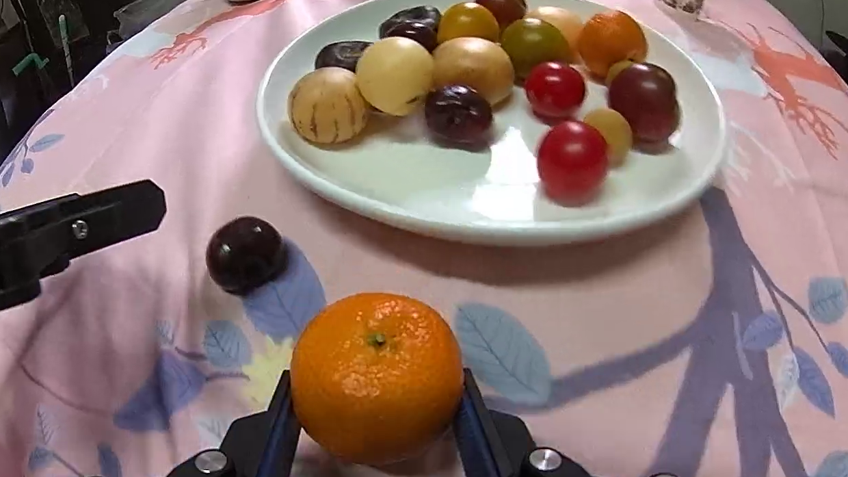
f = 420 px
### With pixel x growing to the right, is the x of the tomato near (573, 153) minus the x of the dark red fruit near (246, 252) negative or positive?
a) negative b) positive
b

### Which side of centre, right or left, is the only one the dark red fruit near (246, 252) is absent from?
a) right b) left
a

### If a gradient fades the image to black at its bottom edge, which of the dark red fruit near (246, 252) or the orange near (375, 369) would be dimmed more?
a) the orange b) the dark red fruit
a

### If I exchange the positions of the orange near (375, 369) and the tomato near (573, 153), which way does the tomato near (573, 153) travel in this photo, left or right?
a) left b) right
a

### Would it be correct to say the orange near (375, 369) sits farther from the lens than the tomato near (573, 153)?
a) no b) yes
a

